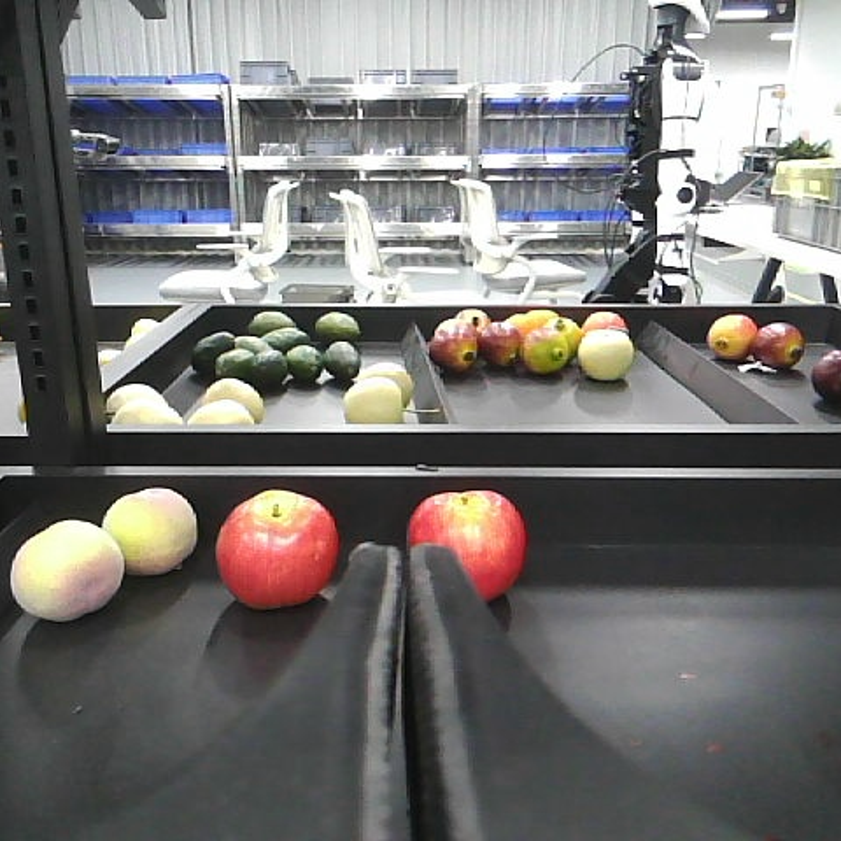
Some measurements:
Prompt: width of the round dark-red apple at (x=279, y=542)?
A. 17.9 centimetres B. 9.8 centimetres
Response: B

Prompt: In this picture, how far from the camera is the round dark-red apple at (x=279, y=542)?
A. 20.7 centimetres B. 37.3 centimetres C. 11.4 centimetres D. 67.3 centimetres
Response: D

